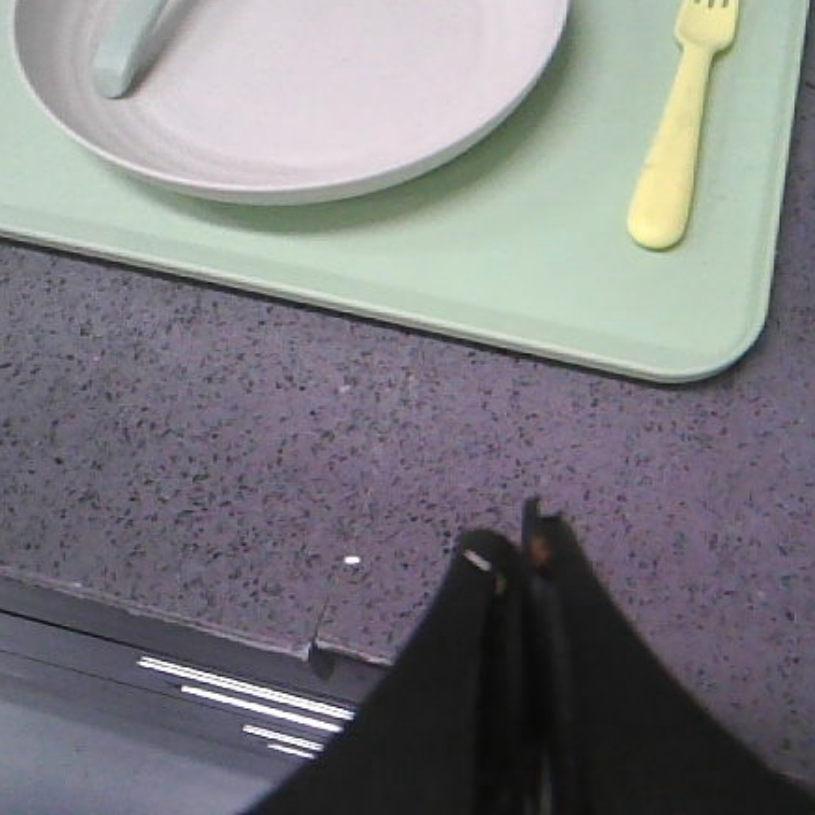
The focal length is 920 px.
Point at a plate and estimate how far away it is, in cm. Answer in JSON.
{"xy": [311, 58], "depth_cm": 39.9}
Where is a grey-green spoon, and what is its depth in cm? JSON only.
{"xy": [163, 2], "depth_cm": 39.1}
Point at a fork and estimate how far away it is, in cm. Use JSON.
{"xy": [679, 103], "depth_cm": 37.9}
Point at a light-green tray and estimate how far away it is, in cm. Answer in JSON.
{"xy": [468, 281], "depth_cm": 34.1}
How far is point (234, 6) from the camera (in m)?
0.415
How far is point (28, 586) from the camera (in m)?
0.288
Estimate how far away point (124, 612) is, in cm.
28.4
